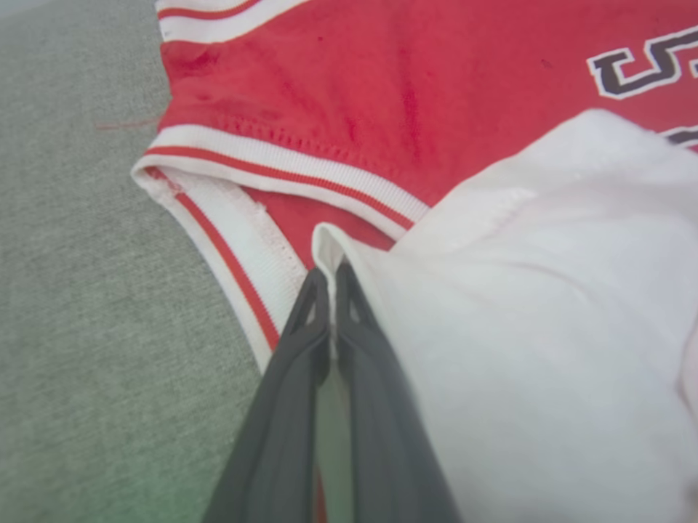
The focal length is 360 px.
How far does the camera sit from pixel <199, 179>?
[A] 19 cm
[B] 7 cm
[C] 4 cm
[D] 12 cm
D
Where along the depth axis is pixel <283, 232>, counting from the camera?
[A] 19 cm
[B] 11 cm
B
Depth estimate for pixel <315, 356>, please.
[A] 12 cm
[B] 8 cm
B
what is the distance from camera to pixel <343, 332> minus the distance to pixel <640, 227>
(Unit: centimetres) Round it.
-2 cm
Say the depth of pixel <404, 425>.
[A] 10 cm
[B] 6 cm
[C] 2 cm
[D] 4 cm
B
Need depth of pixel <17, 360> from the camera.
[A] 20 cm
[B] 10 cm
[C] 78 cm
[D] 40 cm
B
